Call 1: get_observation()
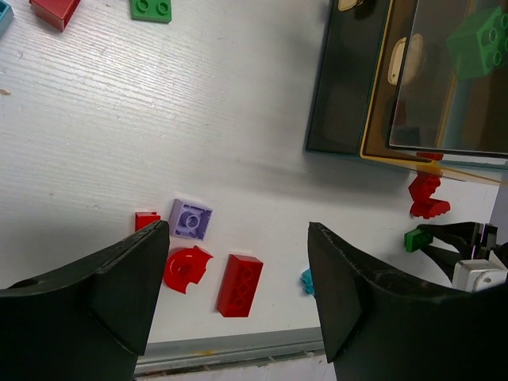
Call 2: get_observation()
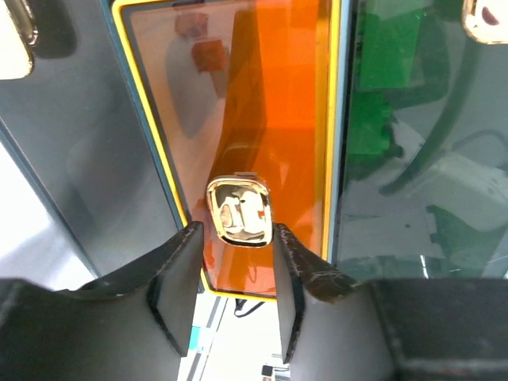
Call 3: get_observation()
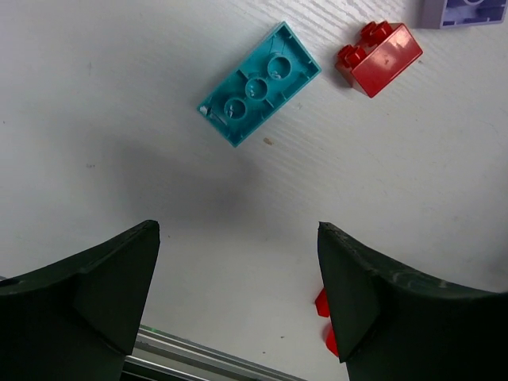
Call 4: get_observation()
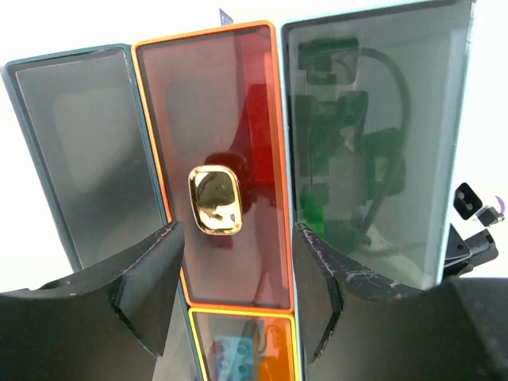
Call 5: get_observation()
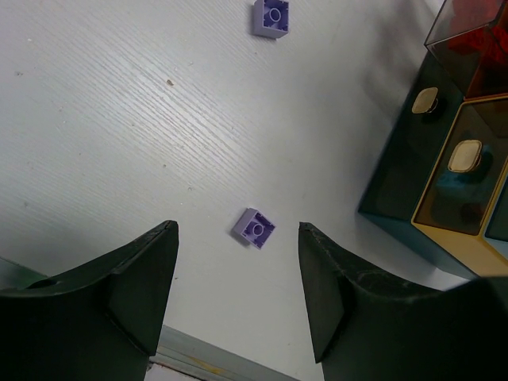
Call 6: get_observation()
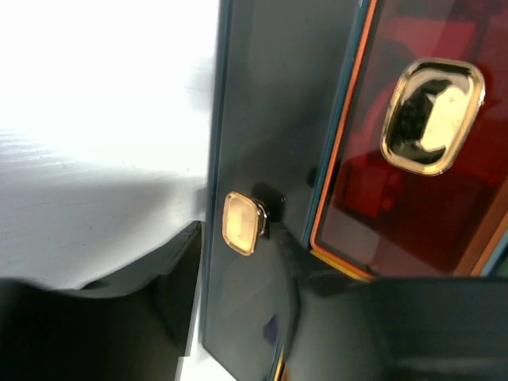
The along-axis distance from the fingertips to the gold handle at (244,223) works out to 22mm.
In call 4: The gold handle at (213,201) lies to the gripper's left.
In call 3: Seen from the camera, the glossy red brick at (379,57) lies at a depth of 154mm.
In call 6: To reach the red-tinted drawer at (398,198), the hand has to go right.
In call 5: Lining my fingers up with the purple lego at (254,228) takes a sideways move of 11mm right.
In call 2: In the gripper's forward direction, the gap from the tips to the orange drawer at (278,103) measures 15mm.
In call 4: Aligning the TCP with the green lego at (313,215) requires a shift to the right.
